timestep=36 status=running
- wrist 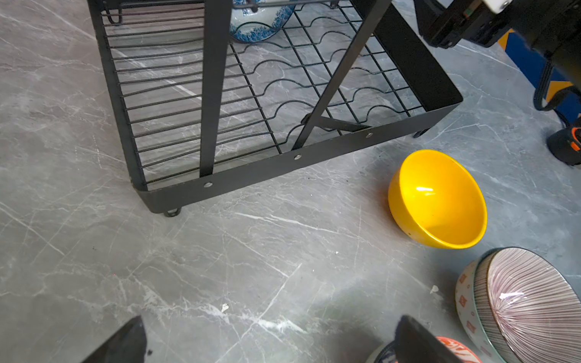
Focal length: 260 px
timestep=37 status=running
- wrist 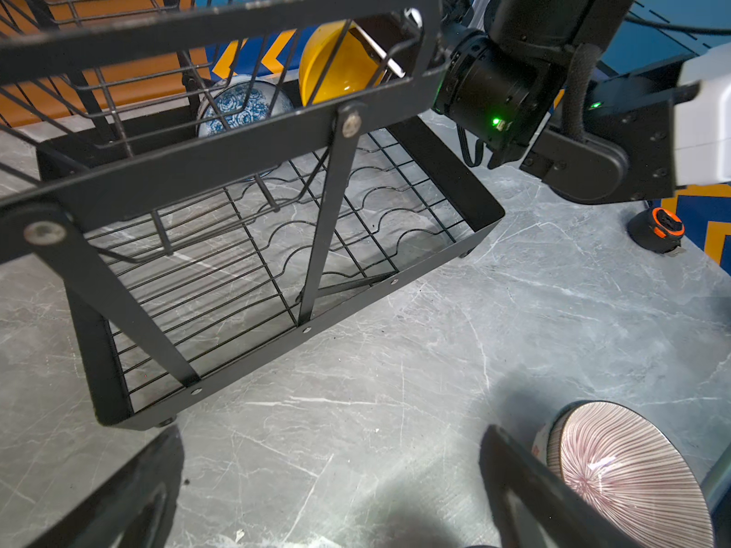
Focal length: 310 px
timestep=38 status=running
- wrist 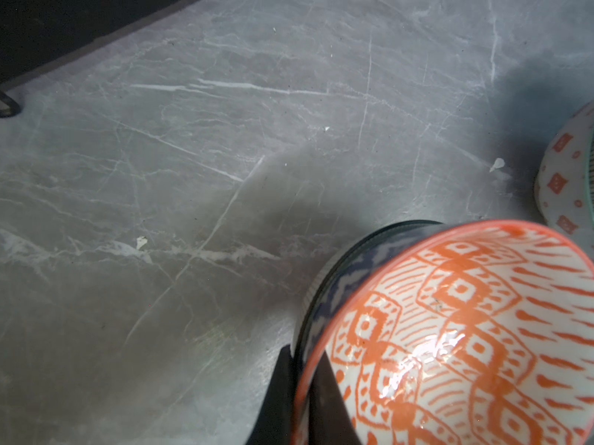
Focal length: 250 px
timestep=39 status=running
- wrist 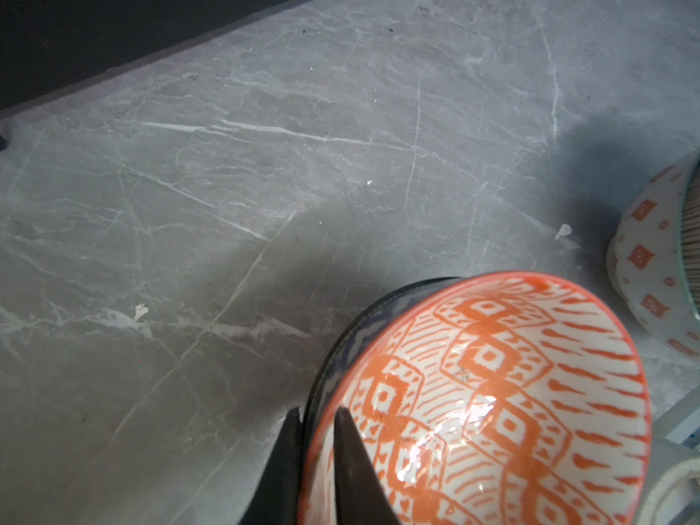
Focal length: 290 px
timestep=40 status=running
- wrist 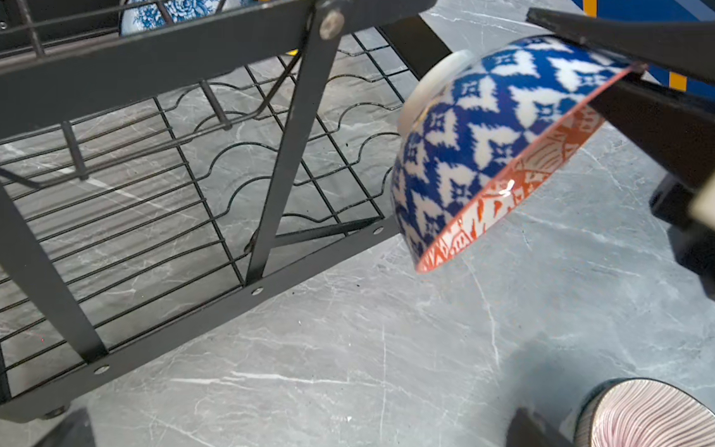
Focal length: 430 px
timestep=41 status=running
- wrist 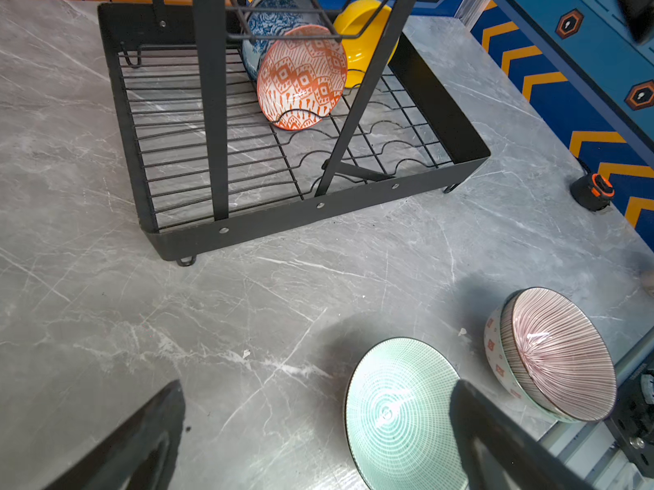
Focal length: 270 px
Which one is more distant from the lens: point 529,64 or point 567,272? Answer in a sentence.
I'd go with point 529,64.
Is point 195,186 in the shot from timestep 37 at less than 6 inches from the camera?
yes
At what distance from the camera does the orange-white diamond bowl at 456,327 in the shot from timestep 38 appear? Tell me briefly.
Close to 5.1 inches.
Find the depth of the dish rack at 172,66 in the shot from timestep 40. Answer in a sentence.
That's 3.9 inches.
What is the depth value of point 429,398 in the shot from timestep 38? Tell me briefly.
Approximately 5.1 inches.
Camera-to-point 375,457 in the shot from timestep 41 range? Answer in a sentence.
The depth is 9.4 inches.
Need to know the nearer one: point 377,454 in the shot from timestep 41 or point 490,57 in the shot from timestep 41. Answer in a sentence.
The closer one is point 377,454 in the shot from timestep 41.
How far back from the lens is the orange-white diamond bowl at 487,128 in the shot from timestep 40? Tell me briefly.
Roughly 5.9 inches from the viewpoint.
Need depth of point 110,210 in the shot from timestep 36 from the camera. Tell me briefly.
Approximately 9.9 inches.
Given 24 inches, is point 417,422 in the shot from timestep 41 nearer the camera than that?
yes
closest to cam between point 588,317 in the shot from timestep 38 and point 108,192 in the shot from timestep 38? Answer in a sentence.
Point 588,317 in the shot from timestep 38 is the nearer one.
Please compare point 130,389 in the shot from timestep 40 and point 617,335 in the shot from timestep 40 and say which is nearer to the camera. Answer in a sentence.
Point 130,389 in the shot from timestep 40 is in front.
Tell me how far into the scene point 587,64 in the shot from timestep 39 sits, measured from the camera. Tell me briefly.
Around 8.5 inches.
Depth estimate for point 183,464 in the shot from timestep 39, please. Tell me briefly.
5.4 inches, roughly.
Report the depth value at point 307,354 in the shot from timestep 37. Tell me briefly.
About 12.3 inches from the camera.
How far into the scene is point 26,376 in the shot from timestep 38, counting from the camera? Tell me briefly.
Around 6.0 inches.
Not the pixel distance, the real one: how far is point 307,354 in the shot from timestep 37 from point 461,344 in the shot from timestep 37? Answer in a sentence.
It's about 6.8 inches.
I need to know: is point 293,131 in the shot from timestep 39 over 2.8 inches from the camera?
yes
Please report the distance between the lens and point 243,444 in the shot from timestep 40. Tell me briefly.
About 11.2 inches.
